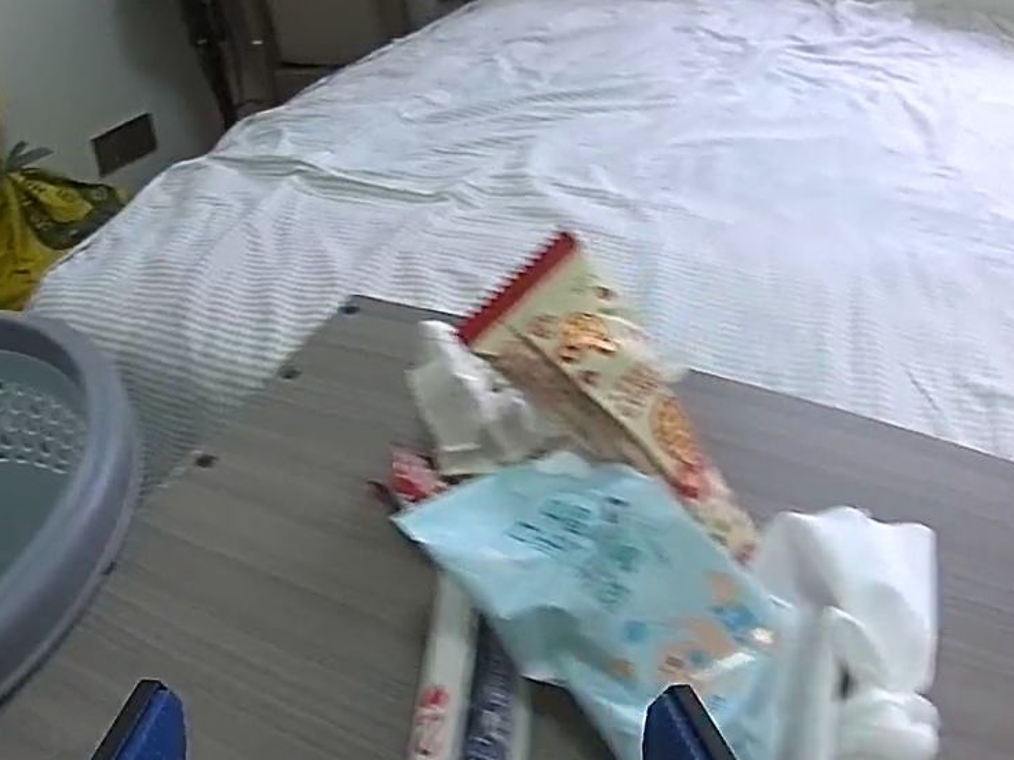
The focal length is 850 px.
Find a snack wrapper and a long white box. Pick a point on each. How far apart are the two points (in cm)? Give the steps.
Snack wrapper: pixel (605, 373), depth: about 22.4 cm
Long white box: pixel (473, 704), depth: about 20.9 cm
Gap across the image: about 9.3 cm
Depth gap = 22.4 - 20.9 = 1.5 cm
Straight-line distance = sqrt(gap across the image^2 + depth gap^2) = sqrt(9.3^2 + 1.5^2) = 9.4 cm
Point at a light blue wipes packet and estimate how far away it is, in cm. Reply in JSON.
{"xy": [595, 592], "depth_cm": 19.7}
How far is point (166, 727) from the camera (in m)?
0.108
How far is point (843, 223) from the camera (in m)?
0.570
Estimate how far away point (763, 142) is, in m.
0.688
